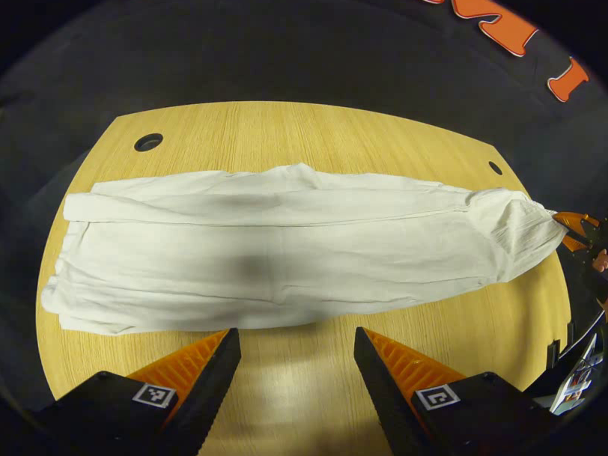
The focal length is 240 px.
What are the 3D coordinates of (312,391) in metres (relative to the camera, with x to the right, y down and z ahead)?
(0.010, 0.191, 0.192)

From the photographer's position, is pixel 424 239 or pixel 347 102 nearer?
pixel 424 239

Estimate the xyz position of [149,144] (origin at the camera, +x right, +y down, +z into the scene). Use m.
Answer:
(-0.290, -0.184, 0.360)

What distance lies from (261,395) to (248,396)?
0.014 metres

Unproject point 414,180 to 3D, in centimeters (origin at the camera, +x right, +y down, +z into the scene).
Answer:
(19.9, -10.0, 39.3)

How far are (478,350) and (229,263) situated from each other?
375mm

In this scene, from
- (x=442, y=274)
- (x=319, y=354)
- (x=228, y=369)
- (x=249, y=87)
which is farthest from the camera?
(x=249, y=87)

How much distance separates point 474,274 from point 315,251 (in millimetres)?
256

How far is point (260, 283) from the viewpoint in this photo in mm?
249

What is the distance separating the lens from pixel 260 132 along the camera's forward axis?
1.336 ft

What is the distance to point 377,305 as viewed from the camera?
10.01 inches

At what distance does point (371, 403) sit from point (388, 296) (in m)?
0.147

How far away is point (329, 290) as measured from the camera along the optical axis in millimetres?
255

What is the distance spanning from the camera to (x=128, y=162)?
0.328m

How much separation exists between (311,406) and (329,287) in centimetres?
15.4

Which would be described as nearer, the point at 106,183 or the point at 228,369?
the point at 228,369

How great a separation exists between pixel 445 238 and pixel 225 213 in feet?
1.049

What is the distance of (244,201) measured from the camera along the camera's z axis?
12.01 inches

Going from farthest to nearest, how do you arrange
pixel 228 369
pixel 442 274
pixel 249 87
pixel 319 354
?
pixel 249 87 > pixel 442 274 > pixel 319 354 > pixel 228 369

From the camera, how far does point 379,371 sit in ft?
0.297

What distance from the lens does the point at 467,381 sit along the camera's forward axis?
0.198 feet

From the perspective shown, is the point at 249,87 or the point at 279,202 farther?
the point at 249,87

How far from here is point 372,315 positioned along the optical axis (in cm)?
25.1
